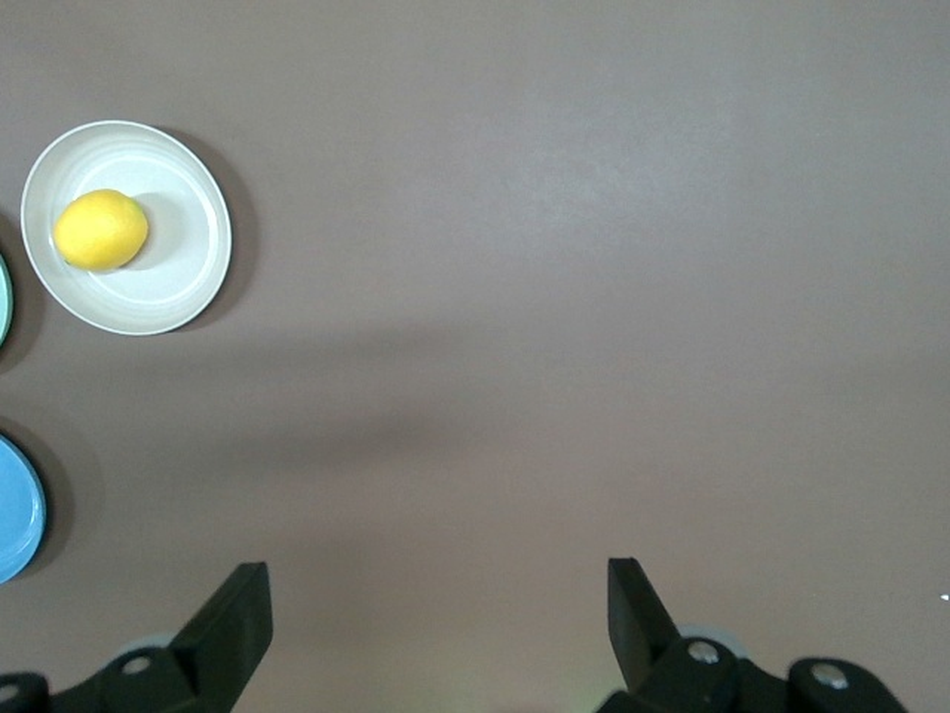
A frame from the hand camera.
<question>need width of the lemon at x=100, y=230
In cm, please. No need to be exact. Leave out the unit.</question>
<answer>8</answer>
